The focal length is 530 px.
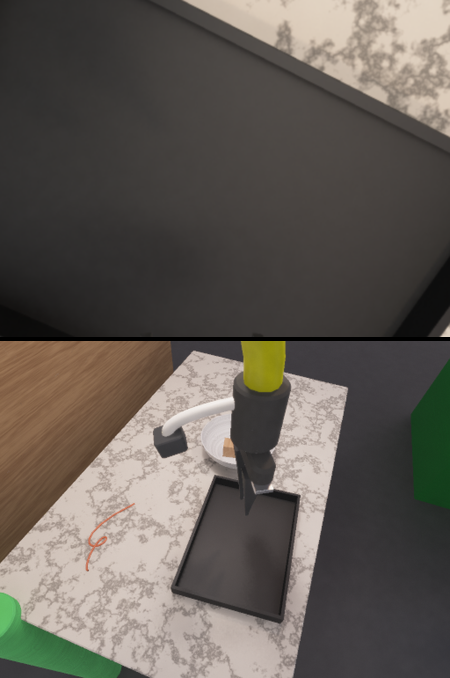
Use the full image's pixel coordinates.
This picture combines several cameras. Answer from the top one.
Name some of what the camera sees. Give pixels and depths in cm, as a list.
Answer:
- tray (177, 198): 27.8 cm

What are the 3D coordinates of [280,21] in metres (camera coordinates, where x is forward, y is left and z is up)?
(0.255, -0.026, 0.071)

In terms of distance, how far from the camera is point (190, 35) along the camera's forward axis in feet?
0.83

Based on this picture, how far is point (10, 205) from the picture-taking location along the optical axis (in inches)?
10.89

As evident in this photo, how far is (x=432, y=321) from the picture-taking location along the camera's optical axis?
0.28m

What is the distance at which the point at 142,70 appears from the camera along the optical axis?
0.843 ft

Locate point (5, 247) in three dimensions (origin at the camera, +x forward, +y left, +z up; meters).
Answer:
(0.284, 0.121, -0.043)

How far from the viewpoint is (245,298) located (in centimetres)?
29.7

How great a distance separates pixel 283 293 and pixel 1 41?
0.650 feet

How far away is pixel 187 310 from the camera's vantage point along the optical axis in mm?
299

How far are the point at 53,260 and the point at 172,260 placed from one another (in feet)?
0.21

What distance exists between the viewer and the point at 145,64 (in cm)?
25.6

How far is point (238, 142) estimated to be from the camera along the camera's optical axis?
27.0 cm
